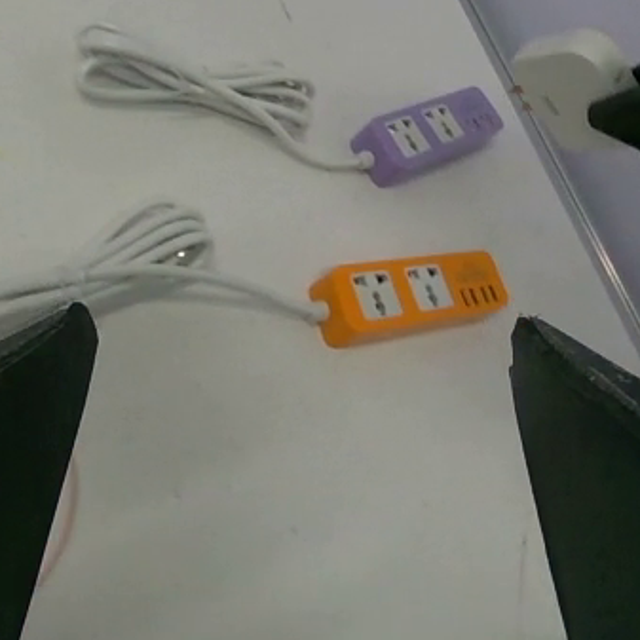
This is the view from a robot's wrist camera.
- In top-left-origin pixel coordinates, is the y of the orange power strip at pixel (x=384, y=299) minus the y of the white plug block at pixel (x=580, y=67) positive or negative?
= positive
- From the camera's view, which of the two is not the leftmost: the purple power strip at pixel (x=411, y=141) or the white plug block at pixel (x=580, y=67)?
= the white plug block
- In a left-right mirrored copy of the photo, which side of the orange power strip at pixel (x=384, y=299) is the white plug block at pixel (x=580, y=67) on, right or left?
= left
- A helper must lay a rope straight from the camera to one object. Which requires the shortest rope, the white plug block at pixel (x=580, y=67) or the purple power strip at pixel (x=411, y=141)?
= the white plug block
